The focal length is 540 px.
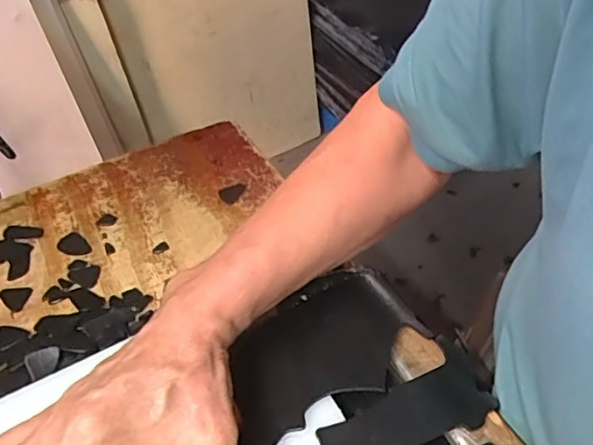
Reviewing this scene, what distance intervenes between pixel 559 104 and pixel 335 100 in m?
1.49

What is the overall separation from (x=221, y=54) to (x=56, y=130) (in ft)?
1.63

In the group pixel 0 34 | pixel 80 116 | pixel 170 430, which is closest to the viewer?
pixel 170 430

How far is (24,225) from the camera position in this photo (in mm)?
533

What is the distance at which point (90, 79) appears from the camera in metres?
1.48

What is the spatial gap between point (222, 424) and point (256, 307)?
72 millimetres

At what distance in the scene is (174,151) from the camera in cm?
58.3

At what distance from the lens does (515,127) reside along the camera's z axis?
1.020ft

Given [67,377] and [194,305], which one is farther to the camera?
[67,377]

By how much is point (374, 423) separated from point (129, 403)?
0.14 metres

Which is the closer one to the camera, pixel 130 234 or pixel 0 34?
pixel 130 234

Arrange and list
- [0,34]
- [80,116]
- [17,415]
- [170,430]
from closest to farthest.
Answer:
[170,430]
[17,415]
[0,34]
[80,116]

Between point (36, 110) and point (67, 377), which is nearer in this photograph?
point (67, 377)

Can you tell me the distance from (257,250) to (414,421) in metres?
0.14

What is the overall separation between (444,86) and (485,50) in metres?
0.04

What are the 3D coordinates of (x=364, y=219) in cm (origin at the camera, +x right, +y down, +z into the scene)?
(4.6, -0.2, 36.5)

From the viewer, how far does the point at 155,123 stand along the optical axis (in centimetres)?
164.9

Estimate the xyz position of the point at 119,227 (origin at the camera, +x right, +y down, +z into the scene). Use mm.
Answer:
(-164, 4, 515)

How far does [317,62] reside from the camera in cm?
174.2

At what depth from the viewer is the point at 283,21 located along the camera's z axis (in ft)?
5.34

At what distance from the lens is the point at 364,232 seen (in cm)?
37.0

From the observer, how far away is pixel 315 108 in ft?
6.18

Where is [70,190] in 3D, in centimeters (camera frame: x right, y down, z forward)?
(-22.5, -3.2, 55.5)
